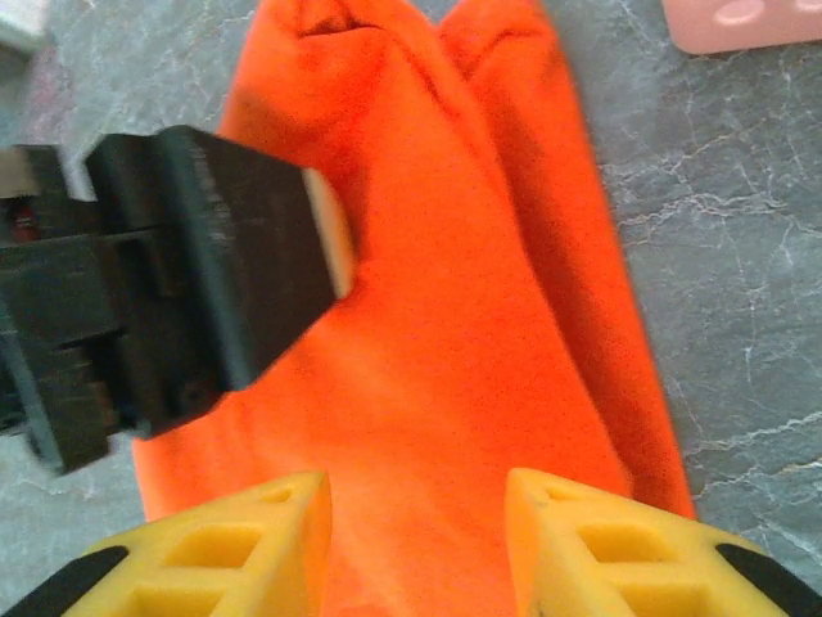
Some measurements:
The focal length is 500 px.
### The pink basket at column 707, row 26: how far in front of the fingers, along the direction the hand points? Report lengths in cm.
6.8

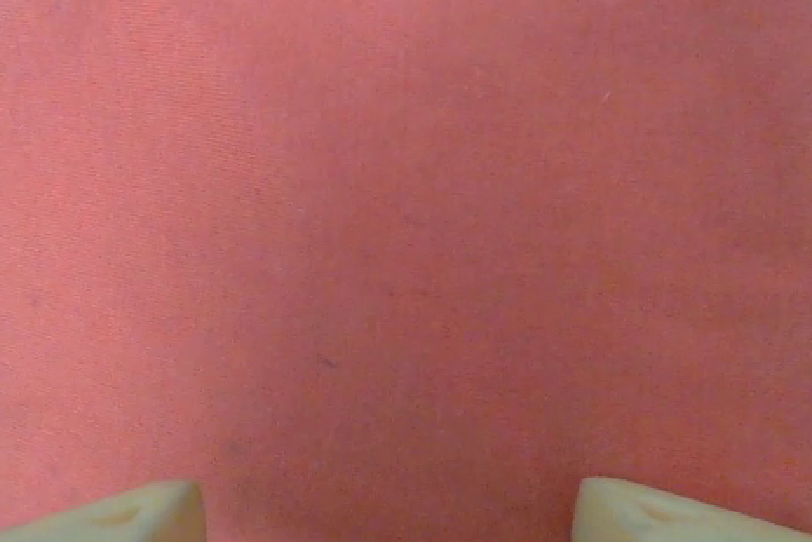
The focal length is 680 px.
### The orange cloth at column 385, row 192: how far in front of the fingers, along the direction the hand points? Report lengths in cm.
2.8

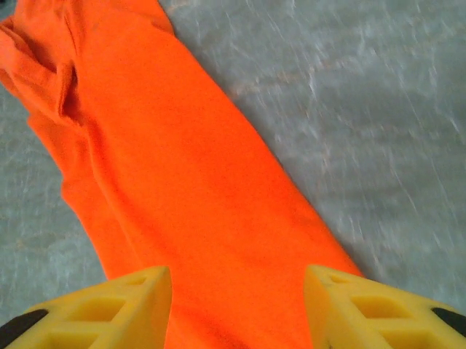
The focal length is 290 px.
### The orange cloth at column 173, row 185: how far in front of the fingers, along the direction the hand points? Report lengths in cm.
12.4

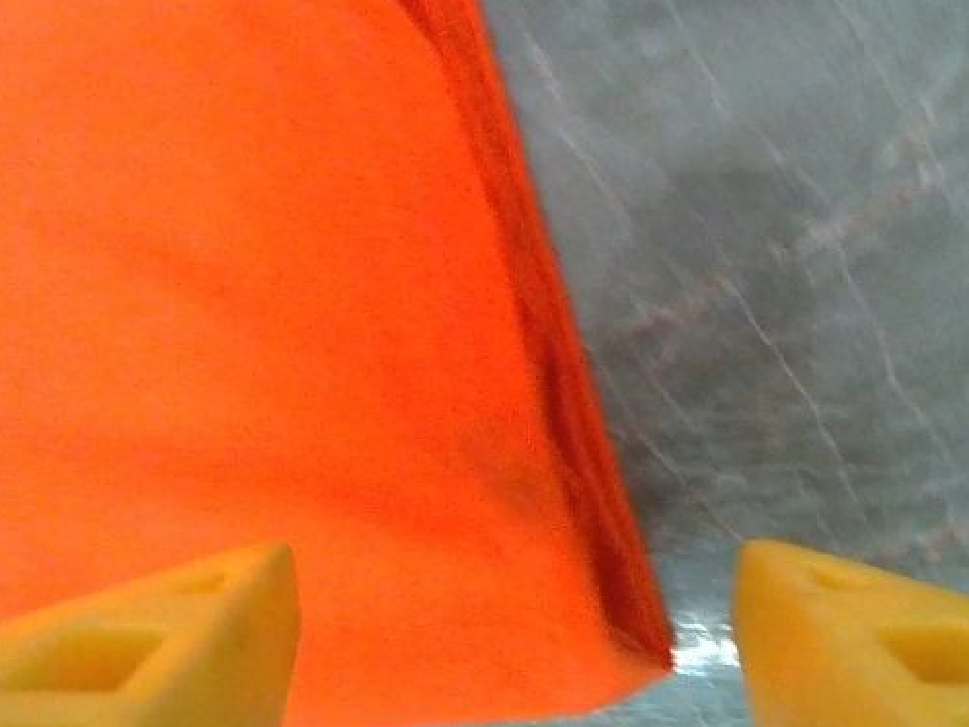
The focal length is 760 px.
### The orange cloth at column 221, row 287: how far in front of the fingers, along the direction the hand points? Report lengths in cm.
5.9

